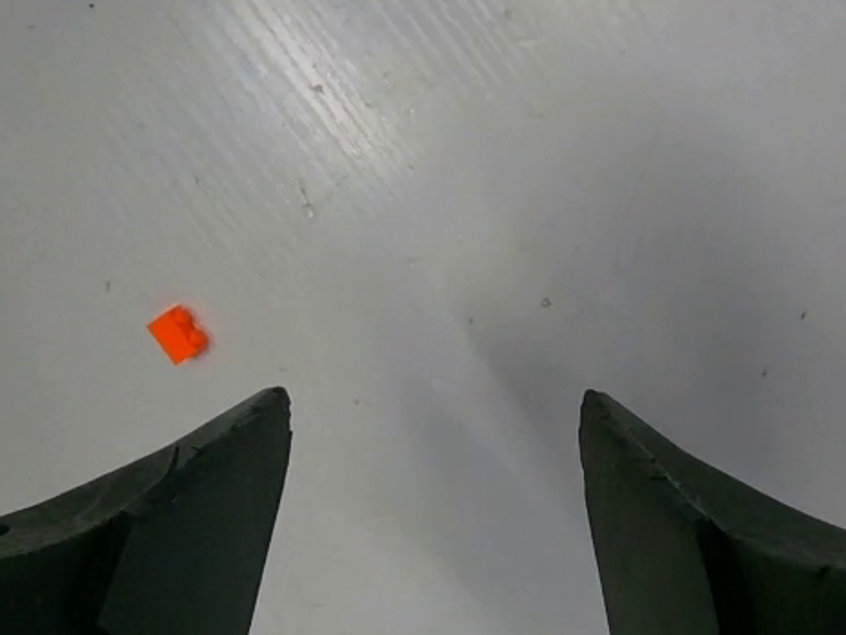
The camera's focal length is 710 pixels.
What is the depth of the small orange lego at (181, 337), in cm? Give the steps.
True size ~ 1.6 cm
Edge pixels: (165, 314), (195, 357)
Size in pixels = sqrt((195 - 165)**2 + (357 - 314)**2) = 52 px
Depth = focal length * true size / size in pixels = 710 * 1.6 / 52 = 21.8 cm
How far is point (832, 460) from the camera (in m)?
0.204
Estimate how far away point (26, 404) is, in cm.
25.5
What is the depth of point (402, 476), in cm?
23.4
